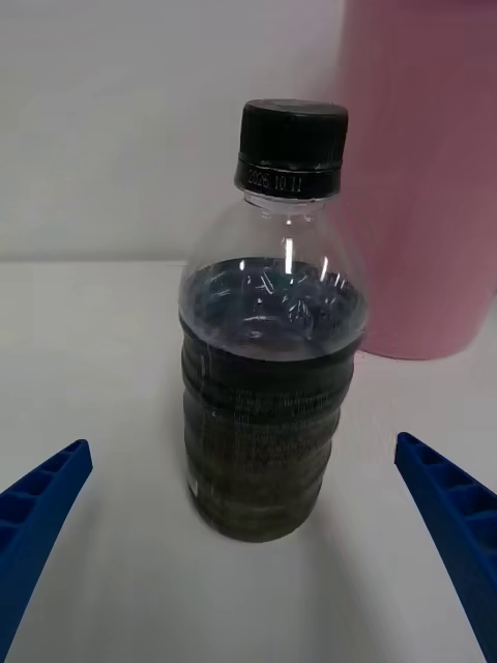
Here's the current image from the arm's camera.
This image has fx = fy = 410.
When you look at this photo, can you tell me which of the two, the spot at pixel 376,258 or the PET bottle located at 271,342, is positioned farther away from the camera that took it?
That would be the spot at pixel 376,258.

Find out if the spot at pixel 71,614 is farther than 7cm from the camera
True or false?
True.

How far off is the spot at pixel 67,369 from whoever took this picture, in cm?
28.8cm or so.

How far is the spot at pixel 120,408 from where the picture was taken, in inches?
Roughly 10.2in from the viewpoint.

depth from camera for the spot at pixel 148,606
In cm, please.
Maybe 16.7cm.

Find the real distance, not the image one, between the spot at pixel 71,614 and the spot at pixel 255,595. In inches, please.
approx 2.9in

